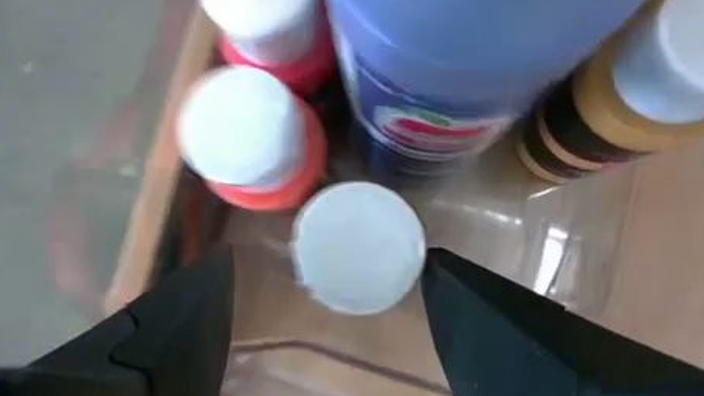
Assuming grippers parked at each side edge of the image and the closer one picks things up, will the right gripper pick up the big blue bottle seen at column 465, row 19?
Yes
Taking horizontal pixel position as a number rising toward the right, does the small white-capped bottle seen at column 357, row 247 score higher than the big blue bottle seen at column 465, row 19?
No
